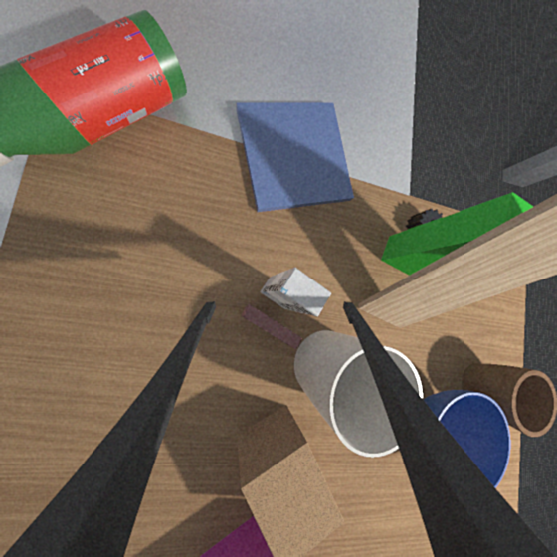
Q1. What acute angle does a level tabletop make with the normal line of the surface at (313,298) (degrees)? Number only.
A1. 90

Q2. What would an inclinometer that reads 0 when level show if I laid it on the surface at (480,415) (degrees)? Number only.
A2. 65

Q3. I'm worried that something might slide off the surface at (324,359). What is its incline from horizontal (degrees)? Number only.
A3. 89

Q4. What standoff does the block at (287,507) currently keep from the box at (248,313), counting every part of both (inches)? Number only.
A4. 2

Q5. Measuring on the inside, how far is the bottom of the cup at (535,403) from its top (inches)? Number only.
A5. 2

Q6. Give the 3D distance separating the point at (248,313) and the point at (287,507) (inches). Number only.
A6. 6

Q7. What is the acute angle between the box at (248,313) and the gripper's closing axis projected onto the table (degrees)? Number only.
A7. 32

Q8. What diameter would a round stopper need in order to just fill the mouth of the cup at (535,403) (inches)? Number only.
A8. 2

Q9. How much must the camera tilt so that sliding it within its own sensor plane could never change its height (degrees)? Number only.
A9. 14

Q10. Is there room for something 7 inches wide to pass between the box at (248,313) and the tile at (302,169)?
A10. no

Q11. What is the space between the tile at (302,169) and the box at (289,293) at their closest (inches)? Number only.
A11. 3

